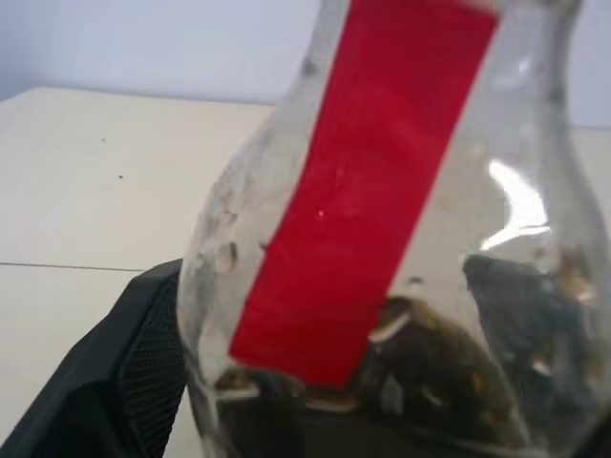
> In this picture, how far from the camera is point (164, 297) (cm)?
6.6 centimetres
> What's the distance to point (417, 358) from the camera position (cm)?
6.1 centimetres
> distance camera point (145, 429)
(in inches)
2.7 inches
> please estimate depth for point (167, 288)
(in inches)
2.6 inches
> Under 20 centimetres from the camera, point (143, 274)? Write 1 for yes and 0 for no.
1
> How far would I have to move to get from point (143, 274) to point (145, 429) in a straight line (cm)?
2.9 centimetres
